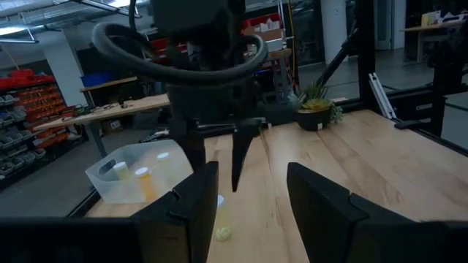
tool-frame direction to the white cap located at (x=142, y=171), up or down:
down
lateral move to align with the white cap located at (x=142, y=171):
19.6 cm left
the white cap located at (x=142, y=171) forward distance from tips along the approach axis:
31.6 cm
